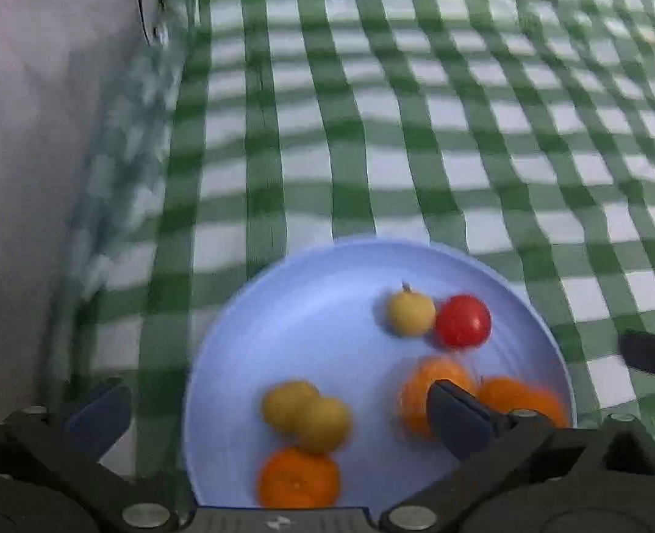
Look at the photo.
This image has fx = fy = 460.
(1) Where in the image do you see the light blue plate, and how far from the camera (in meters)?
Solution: 295,306, 0.244 meters
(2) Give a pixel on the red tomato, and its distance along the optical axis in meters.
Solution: 463,321, 0.231 meters
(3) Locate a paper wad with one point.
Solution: This photo doesn't show any paper wad.
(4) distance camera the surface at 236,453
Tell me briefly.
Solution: Its depth is about 0.201 meters.
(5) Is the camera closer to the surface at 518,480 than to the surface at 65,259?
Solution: yes
